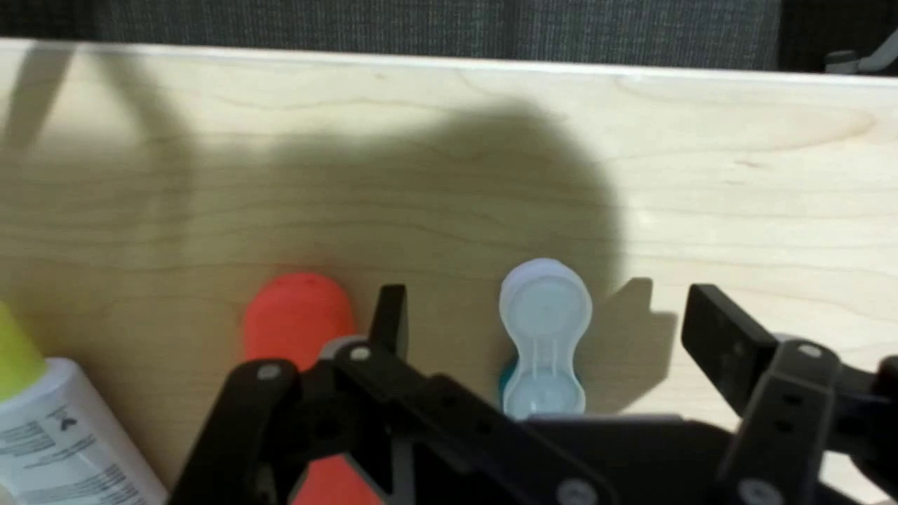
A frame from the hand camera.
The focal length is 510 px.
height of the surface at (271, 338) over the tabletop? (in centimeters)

1.9 centimeters

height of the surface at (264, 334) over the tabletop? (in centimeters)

1.9 centimeters

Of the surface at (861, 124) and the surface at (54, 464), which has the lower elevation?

the surface at (861, 124)

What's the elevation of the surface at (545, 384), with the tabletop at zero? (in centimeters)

2.0 centimeters

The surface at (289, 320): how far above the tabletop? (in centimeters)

1.7 centimeters

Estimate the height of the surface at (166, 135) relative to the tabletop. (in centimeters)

0.0 centimeters

